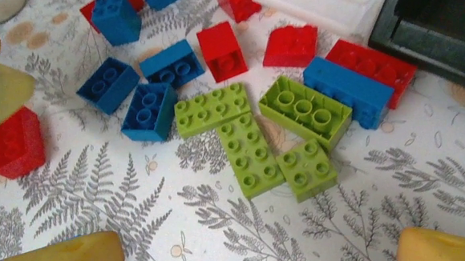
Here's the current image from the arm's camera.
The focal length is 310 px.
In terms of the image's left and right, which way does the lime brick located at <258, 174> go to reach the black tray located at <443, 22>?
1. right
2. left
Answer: 1. right
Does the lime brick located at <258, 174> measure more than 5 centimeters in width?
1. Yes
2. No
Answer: 2. No
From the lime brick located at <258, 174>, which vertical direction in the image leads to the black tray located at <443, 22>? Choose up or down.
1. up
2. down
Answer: 1. up
